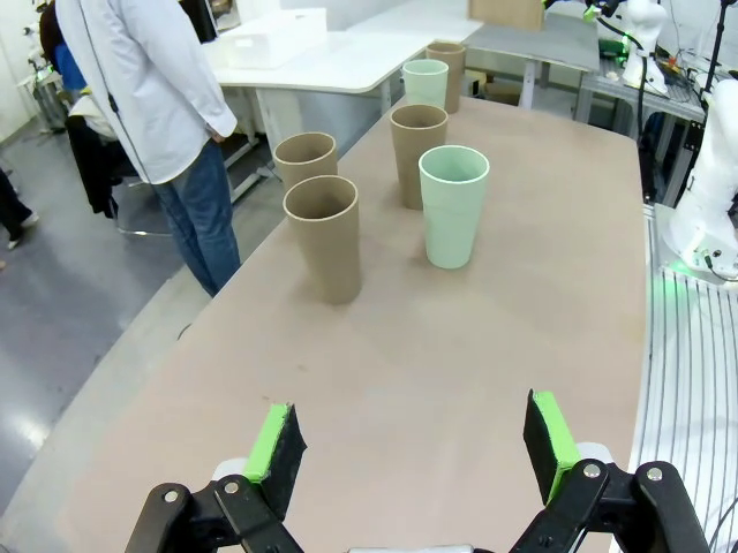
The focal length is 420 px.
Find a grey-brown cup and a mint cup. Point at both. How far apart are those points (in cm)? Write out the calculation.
Grey-brown cup: at (321, 204), depth ~ 52.2 cm
Mint cup: at (452, 219), depth ~ 52.4 cm
Difference in the image plane ~ 16.8 cm
Depth difference = 52.4 - 52.2 = 0.2 cm
Distance = sqrt(difference in the image plane**2 + depth difference**2) = sqrt(16.8**2 + 0.2**2) = 16.8 cm
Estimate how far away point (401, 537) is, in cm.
36.6
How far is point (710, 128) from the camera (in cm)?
57.4
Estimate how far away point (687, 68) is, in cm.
164.0
